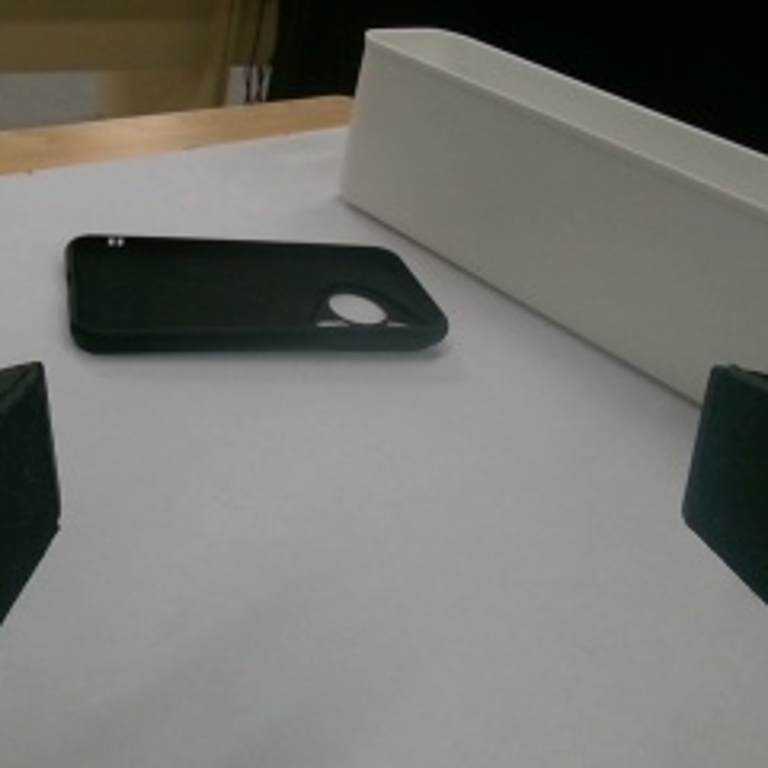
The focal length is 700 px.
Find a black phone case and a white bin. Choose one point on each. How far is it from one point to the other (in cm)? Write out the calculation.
Black phone case: at (171, 296), depth ≈ 30.8 cm
White bin: at (705, 257), depth ≈ 30.0 cm
Gap across the image ≈ 23.4 cm
Depth gap = 30.8 - 30.0 = 0.8 cm
Total distance = sqrt(gap across the image^2 + depth gap^2) = sqrt(23.4^2 + 0.8^2) = 23.4 cm
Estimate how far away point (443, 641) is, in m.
0.203
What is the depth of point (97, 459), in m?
0.229
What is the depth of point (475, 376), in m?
0.312
